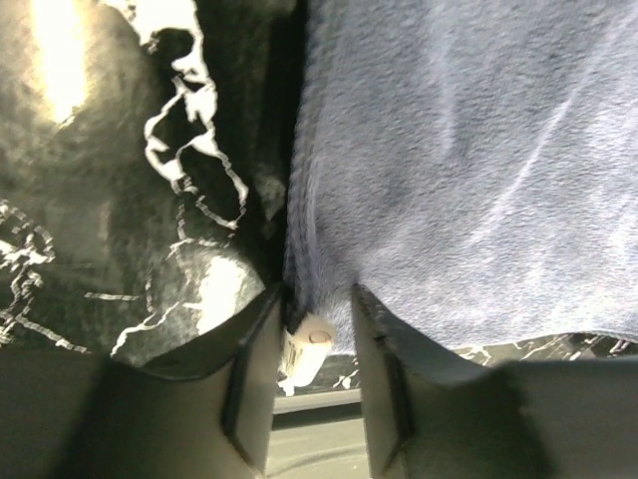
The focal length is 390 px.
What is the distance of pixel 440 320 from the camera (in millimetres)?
176

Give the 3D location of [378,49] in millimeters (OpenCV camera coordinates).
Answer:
(14, -48, 96)

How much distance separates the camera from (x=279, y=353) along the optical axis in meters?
0.15

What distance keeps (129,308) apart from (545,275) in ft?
0.57

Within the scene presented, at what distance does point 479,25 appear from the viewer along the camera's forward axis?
0.323 feet

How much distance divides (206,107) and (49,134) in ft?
0.12

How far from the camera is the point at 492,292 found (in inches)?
6.74

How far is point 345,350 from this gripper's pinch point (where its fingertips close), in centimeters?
3.9

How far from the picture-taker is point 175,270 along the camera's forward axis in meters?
0.13

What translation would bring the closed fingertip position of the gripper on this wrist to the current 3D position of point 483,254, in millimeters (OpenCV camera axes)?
(67, -15, 5)

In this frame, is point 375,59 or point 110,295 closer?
point 375,59

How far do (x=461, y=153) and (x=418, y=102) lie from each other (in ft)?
0.08

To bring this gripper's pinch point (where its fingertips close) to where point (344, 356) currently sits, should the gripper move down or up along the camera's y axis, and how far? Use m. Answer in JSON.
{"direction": "down", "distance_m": 0.038}

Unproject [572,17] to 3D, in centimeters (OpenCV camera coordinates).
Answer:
(6.8, -6.1, 10.4)

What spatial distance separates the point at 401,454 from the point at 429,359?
0.02 metres

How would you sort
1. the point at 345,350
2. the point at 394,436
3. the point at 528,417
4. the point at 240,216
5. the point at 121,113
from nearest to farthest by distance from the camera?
the point at 528,417
the point at 394,436
the point at 121,113
the point at 240,216
the point at 345,350

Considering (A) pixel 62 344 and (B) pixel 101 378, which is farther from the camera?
(A) pixel 62 344

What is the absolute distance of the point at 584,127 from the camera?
0.13 metres

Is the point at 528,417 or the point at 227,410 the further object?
the point at 227,410

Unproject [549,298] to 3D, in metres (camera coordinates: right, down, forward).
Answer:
(0.112, 0.027, 0.188)

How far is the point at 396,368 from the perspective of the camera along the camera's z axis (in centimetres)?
7.4

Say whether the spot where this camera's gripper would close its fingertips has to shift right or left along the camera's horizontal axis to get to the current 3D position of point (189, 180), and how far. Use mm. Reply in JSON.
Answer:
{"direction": "left", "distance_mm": 35}

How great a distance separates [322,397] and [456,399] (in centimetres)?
19.1

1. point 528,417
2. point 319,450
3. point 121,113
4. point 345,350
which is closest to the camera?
point 528,417

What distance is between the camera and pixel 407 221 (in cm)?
13.2

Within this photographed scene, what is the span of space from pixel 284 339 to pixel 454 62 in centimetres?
11.2

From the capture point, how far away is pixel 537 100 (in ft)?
0.38
